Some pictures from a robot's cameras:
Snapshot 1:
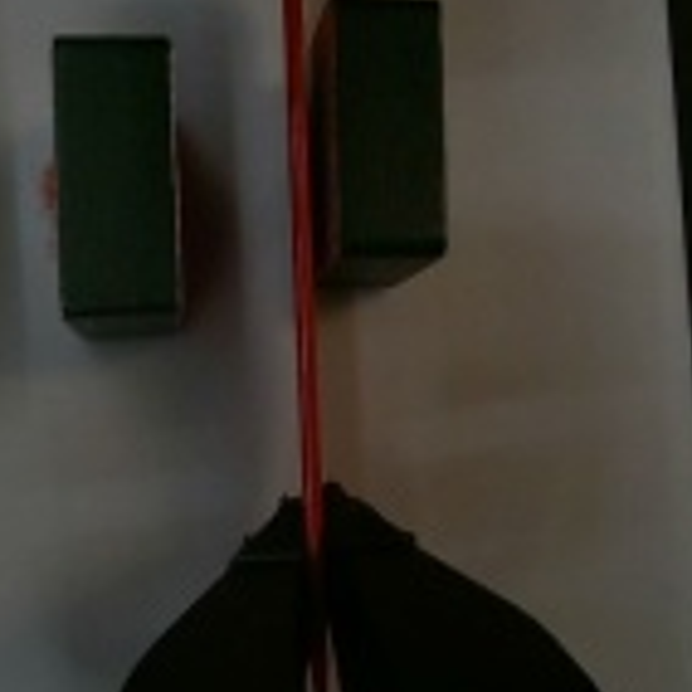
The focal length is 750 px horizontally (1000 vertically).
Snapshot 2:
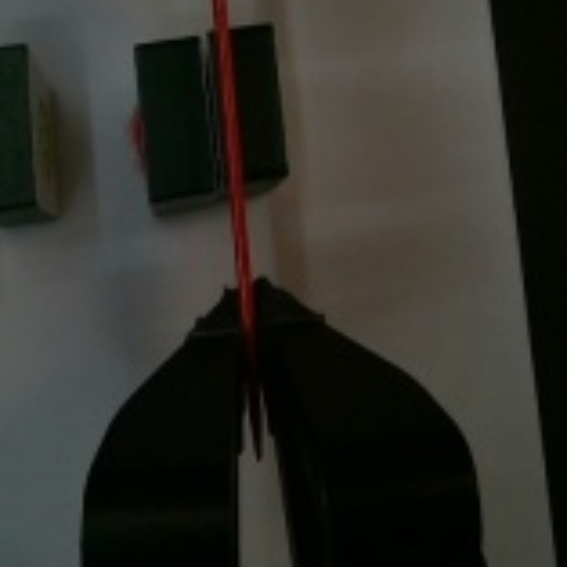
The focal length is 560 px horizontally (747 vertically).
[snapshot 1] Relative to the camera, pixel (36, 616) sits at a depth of 0.136 m.
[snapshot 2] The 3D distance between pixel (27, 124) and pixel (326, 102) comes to 0.092 m.
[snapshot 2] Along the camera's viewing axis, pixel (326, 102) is 0.178 m out.
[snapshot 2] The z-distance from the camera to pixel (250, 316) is 0.118 m.
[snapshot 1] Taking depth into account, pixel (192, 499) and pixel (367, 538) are 0.043 m apart.
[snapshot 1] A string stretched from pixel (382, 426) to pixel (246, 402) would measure 0.027 m.
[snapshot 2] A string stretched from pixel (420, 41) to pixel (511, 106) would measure 0.035 m.
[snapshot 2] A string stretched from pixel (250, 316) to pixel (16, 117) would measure 0.070 m.
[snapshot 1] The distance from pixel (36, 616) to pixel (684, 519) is 0.133 m.
